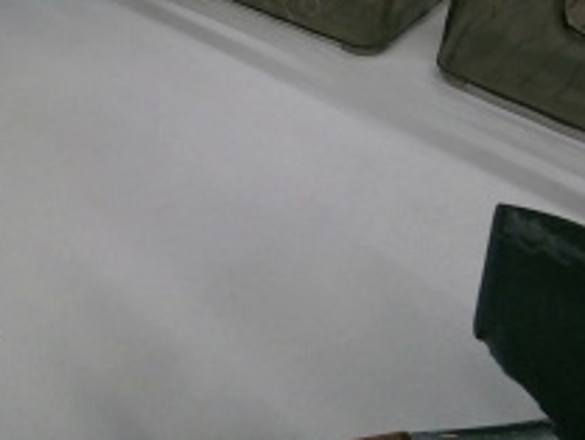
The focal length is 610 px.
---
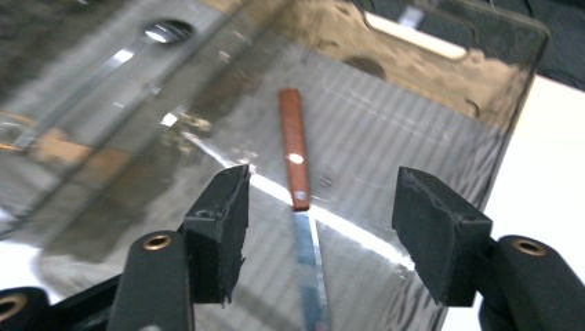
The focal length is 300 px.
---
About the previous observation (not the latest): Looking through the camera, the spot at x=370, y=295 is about 16.8 cm away.
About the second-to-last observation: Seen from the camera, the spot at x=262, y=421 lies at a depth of 14.4 cm.
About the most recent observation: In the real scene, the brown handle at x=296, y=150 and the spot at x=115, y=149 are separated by 13.2 cm, point to point.
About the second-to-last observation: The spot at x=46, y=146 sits 20.3 cm from the camera.
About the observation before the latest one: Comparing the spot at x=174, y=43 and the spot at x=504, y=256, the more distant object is the spot at x=174, y=43.
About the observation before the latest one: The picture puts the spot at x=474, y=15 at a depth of 20.6 cm.
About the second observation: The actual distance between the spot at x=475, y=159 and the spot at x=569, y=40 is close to 146.2 cm.
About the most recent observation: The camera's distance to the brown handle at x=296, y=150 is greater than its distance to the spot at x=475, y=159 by 3.9 cm.
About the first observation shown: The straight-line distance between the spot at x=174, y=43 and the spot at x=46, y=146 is 7.5 cm.
